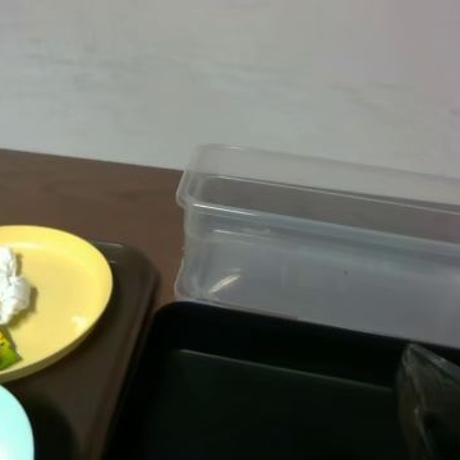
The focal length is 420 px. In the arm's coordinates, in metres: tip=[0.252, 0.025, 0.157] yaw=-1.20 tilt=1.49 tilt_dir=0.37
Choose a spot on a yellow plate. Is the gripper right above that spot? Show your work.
Yellow plate: pixel (63, 263)
Where the gripper would land: below the picture
Gap right in the picture ~ -0.108 m
Gap up in the picture ~ 0.254 m
Picture right, in the arm's axes = (cos(yaw), sin(yaw)) = (cos(-1.20), sin(-1.20)) = (0.362, -0.932)
Picture up, in the arm's axes = (-sin(yaw), cos(yaw)) = (0.932, 0.362)
Move = gap right * picture right + gap up * picture up = -0.108 * (0.362, -0.932) + 0.254 * (0.932, 0.362) = (0.198, 0.193) m
Goal = tip + move = (0.252, 0.025) + (0.198, 0.193) = (0.450, 0.218) m
Length of the move = sqrt(0.198**2 + 0.193**2) = 0.277 m
Lined up (within 0.02 m)? 0.277 >= 0.02, so no
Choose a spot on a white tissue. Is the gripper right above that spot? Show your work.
White tissue: pixel (8, 286)
Where the gripper would land: below the picture
Gap right in the picture ~ -0.137 m
Gap up in the picture ~ 0.199 m
Picture right, in the arm's axes = (cos(yaw), sin(yaw)) = (cos(-1.20), sin(-1.20)) = (0.362, -0.932)
Picture up, in the arm's axes = (-sin(yaw), cos(yaw)) = (0.932, 0.362)
Move = gap right * picture right + gap up * picture up = -0.137 * (0.362, -0.932) + 0.199 * (0.932, 0.362) = (0.136, 0.200) m
Goal = tip + move = (0.252, 0.025) + (0.136, 0.200) = (0.388, 0.225) m
Length of the move = sqrt(0.136**2 + 0.200**2) = 0.242 m
Lined up (within 0.02 m)? 0.242 >= 0.02, so no
